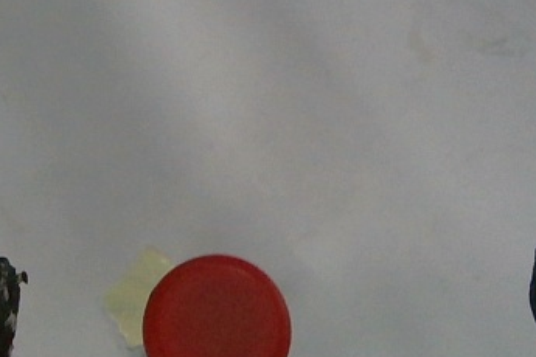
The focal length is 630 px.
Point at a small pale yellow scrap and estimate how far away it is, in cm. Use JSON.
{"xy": [129, 294], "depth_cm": 23.1}
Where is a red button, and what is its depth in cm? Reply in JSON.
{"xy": [215, 329], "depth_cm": 15.7}
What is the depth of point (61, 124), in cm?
26.4
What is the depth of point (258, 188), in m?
0.25
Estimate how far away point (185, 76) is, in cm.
27.8
